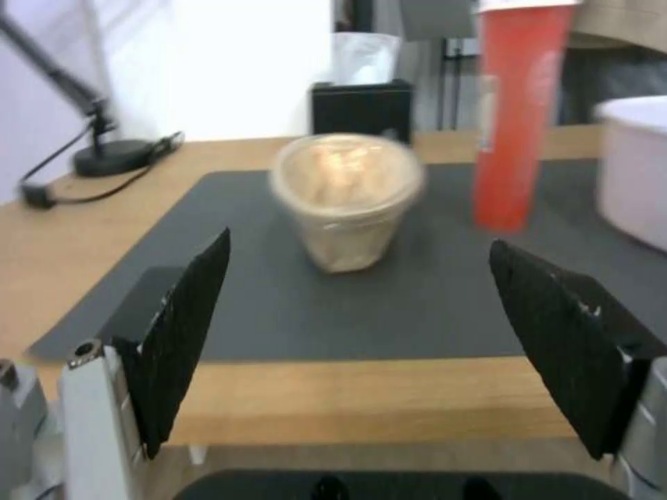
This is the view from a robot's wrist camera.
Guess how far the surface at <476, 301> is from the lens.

11.4in.

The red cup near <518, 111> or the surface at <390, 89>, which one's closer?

The red cup near <518, 111>.

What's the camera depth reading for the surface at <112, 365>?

2.8in.

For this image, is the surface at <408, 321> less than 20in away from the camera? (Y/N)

Y.

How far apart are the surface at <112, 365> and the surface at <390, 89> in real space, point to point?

24.9in.

